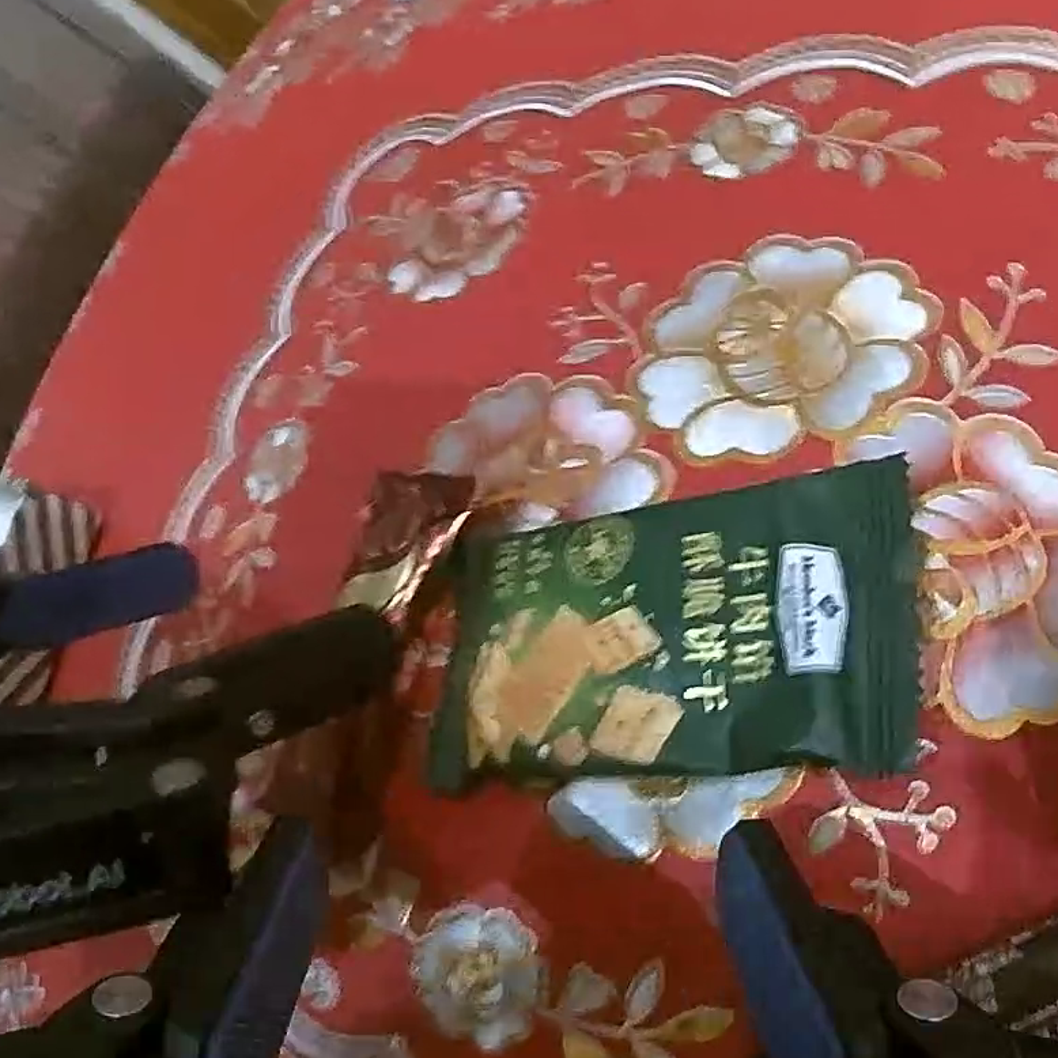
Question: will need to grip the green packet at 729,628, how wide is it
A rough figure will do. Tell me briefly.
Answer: Measured across, the green packet at 729,628 comes to 47 mm.

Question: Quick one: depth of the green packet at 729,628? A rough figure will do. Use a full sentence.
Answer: From the lens, the green packet at 729,628 is about 131 mm away.

